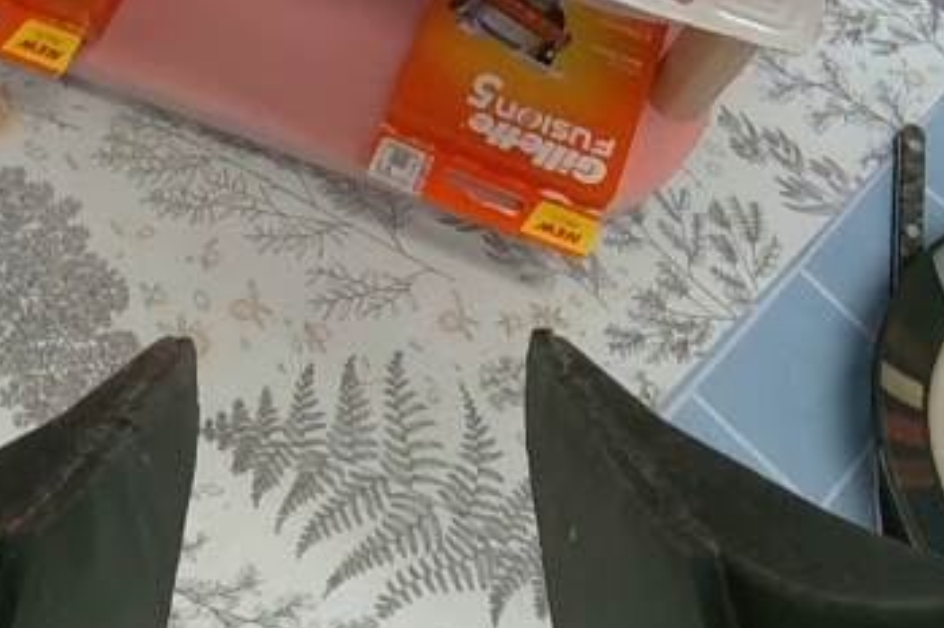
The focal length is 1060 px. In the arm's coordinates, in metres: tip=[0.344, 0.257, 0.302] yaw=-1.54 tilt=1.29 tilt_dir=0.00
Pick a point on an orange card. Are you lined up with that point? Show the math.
Orange card: pixel (521, 106)
Going straight down, the gripper lands at: (279, 573)
Offset right in the picture ≈ 0.090 m
Offset up in the picture ≈ 0.180 m
Picture right, in the arm's axes = (cos(yaw), sin(yaw)) = (cos(-1.54), sin(-1.54)) = (0.031, -1.000)
Picture up, in the arm's axes = (-sin(yaw), cos(yaw)) = (1.000, 0.031)
Move = offset right · picture right + offset up · picture up = 0.090 · (0.031, -1.000) + 0.180 · (1.000, 0.031) = (0.183, -0.084) m
Goal = tip + move = (0.344, 0.257) + (0.183, -0.084) = (0.527, 0.173) m
Distance to move = √(0.183² + (-0.084)²) = 0.201 m
Lined up (within 0.02 m)? 0.201 ≥ 0.02, so no
